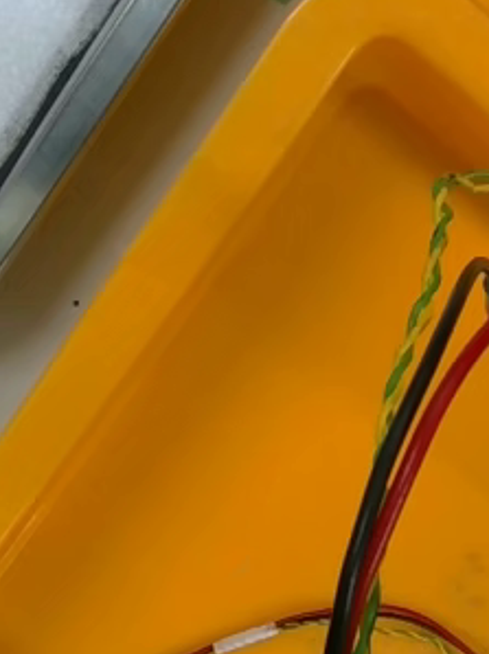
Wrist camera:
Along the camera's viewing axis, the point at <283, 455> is 28.1 centimeters out.
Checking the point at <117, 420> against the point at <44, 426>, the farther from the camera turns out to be the point at <117, 420>.
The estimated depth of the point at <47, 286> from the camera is 28.0 centimeters.
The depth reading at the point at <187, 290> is 21.0 centimeters.
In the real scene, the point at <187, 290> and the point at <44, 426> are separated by 4.9 centimeters, point to point.
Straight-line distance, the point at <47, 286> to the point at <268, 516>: 10.2 centimeters.
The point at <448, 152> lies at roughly 25.6 centimeters from the camera.
